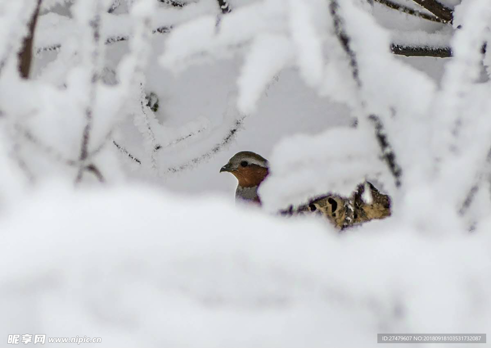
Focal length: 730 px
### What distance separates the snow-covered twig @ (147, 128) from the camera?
661 mm

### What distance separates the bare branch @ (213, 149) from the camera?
715 mm

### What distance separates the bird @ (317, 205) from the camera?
757 mm

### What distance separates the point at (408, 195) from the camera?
446 mm

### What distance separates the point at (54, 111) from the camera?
477 mm

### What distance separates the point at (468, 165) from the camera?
445 mm

